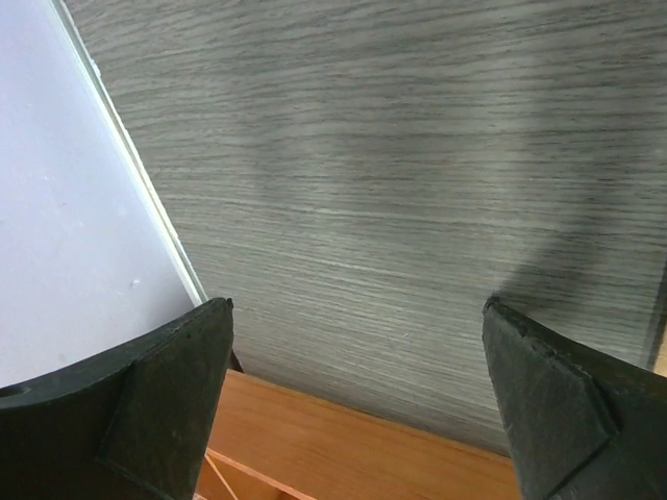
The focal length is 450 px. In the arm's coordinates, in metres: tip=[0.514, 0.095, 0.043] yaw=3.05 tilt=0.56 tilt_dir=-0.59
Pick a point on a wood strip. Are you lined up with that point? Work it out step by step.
Wood strip: pixel (334, 453)
Going straight down, the gripper lands at: (387, 272)
Error right in the picture: about -0.015 m
Error up in the picture: about -0.101 m
Picture right, in the arm's axes = (cos(yaw), sin(yaw)) = (cos(3.05), sin(3.05)) = (-0.996, 0.091)
Picture up, in the arm's axes = (-sin(yaw), cos(yaw)) = (-0.091, -0.996)
Move = error right * picture right + error up * picture up = -0.015 * (-0.996, 0.091) + (-0.101) * (-0.091, -0.996) = (0.024, 0.099) m
New position = tip + move = (0.514, 0.095) + (0.024, 0.099) = (0.538, 0.194) m
Distance to move = sqrt(0.024^2 + 0.099^2) = 0.102 m
Lined up (within 0.02 m)? 0.102 >= 0.02, so no
